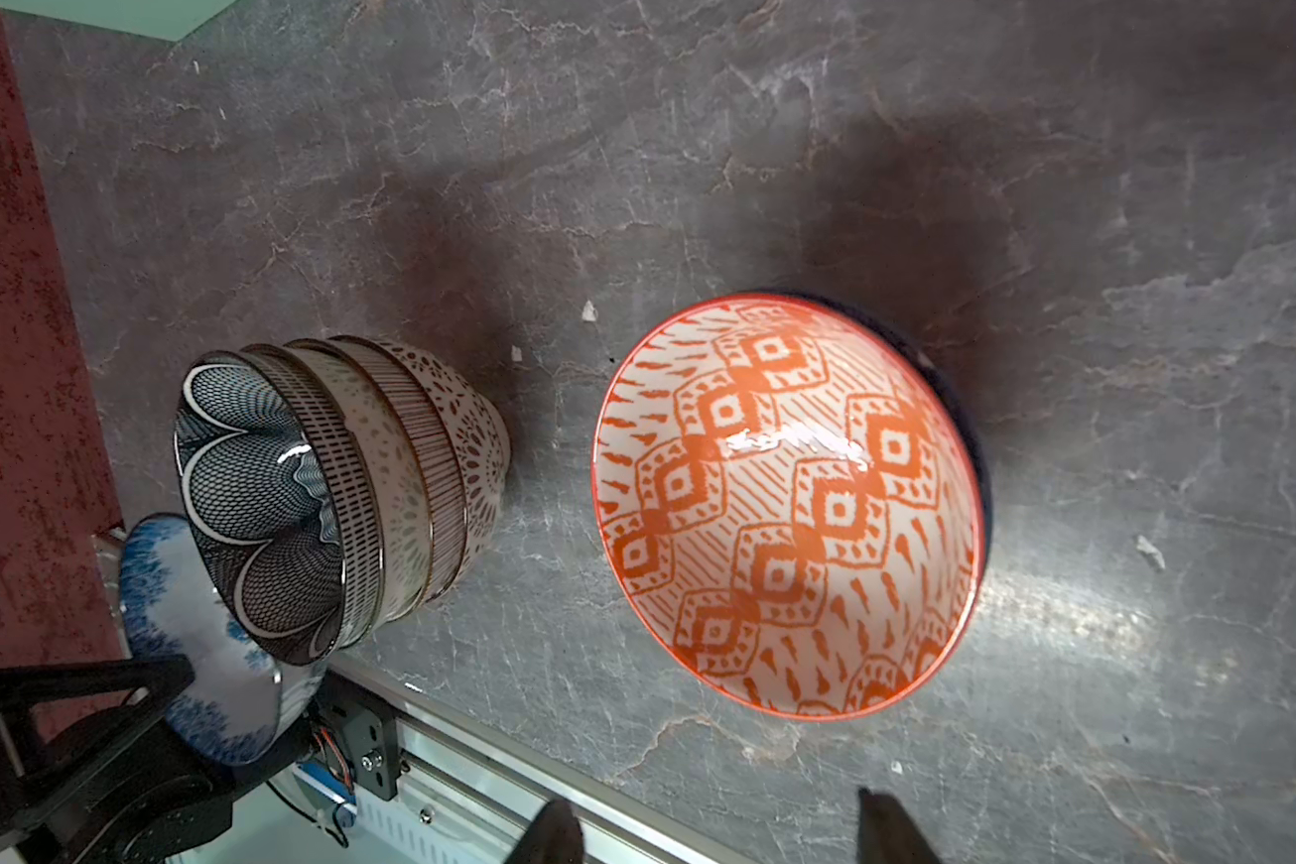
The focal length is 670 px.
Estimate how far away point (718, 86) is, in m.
0.23
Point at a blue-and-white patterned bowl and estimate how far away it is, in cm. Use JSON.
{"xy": [248, 695], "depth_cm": 38.2}
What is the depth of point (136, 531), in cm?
33.6
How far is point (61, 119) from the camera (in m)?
0.46
